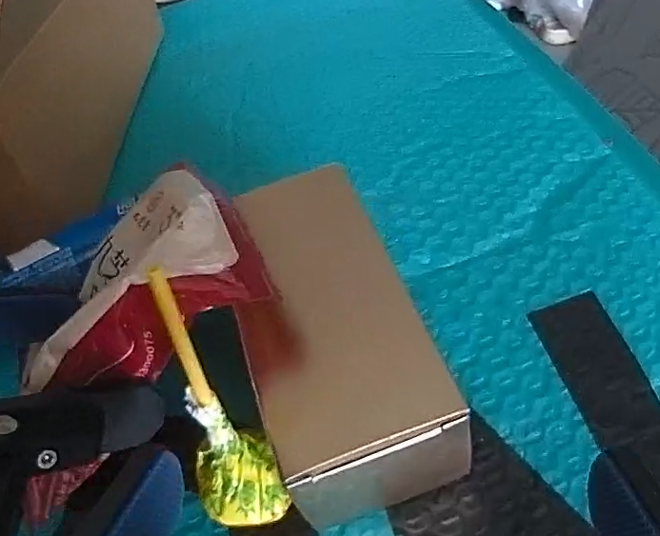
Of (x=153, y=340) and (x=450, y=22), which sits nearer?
(x=153, y=340)

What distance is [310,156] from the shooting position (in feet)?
0.847

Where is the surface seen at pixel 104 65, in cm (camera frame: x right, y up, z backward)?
(-11.9, 10.6, -27.8)

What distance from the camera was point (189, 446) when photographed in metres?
0.154

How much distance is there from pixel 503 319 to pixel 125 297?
115 mm

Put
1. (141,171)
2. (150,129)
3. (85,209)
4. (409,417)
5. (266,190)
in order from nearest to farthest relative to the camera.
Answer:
(409,417) → (266,190) → (85,209) → (141,171) → (150,129)

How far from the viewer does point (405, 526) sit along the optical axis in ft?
0.466

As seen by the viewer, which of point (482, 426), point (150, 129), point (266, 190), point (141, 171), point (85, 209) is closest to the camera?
point (482, 426)

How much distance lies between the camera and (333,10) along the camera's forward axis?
358mm

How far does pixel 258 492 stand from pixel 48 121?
17.3 cm

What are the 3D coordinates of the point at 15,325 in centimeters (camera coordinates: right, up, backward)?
(-10.1, -1.7, -16.8)

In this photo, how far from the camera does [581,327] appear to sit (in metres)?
0.171

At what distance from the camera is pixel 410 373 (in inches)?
5.12

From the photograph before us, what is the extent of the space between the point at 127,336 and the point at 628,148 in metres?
0.204

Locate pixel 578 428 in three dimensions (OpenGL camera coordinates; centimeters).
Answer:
(6.9, -4.5, -15.0)

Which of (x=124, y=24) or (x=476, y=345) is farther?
(x=124, y=24)

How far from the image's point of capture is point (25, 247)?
222 mm

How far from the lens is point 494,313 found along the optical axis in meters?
0.182

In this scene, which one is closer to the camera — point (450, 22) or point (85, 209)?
point (85, 209)

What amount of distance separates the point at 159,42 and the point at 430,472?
348 mm

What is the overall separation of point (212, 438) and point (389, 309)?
54 mm

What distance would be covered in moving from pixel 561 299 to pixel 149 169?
199 mm

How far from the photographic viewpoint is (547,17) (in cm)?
171.8
